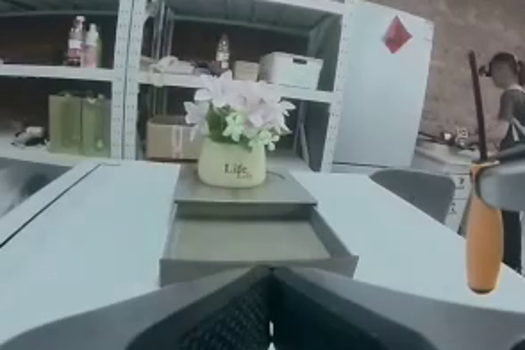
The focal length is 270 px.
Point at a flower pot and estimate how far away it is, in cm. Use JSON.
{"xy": [224, 163], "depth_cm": 45.3}
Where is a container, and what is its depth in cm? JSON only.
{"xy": [290, 70], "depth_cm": 121.1}
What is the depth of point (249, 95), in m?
0.420
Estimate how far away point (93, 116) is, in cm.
115.6
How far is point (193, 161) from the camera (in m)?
1.260
